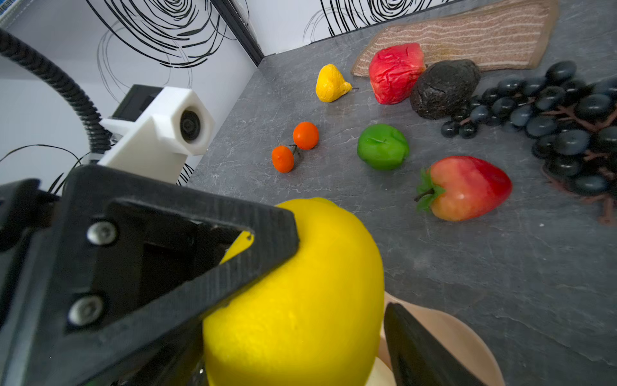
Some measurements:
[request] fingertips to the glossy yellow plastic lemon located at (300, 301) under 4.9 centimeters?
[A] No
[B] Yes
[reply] B
